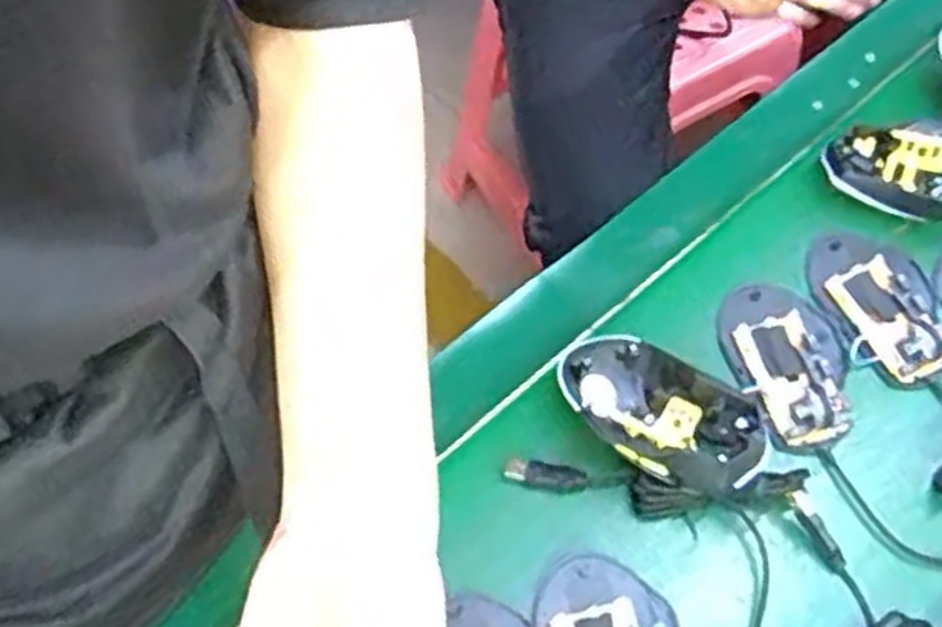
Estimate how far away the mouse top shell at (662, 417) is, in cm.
57.0
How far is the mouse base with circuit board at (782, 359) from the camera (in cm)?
60.5
